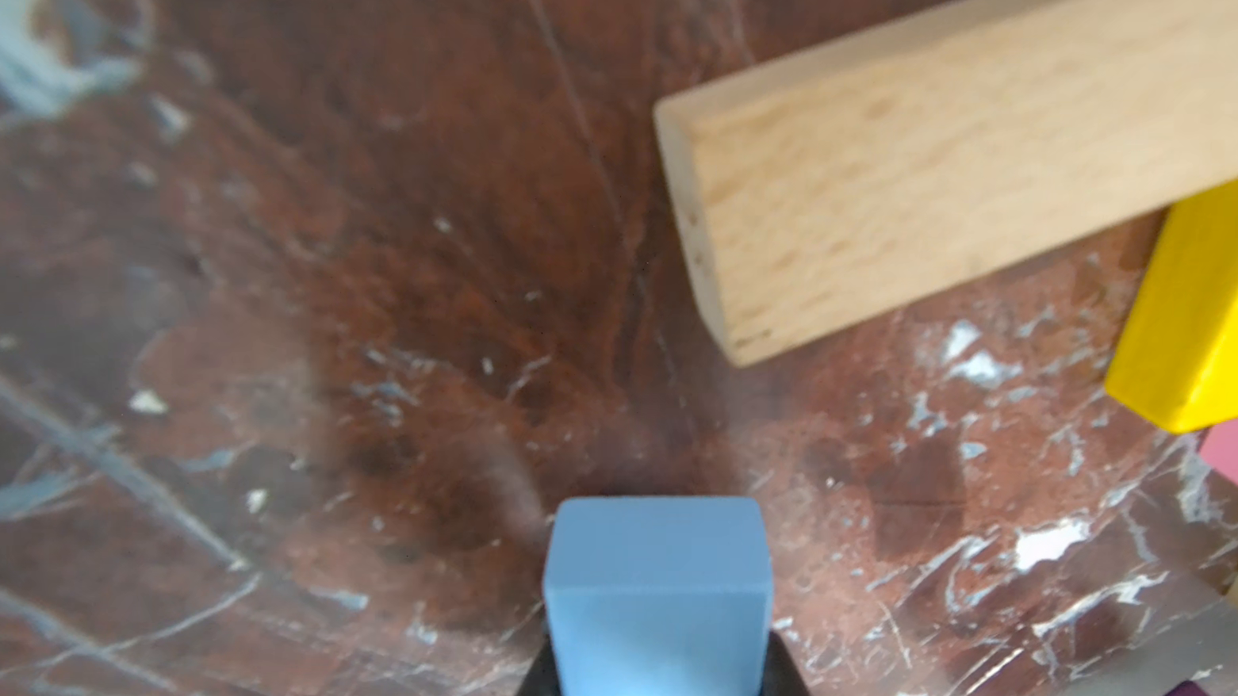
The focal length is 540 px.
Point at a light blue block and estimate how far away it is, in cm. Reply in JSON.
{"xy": [658, 567], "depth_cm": 6.9}
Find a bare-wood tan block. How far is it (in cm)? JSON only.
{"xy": [938, 145], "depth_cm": 5.1}
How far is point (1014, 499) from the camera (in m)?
0.110
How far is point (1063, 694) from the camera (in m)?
0.173
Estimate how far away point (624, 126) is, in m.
0.057
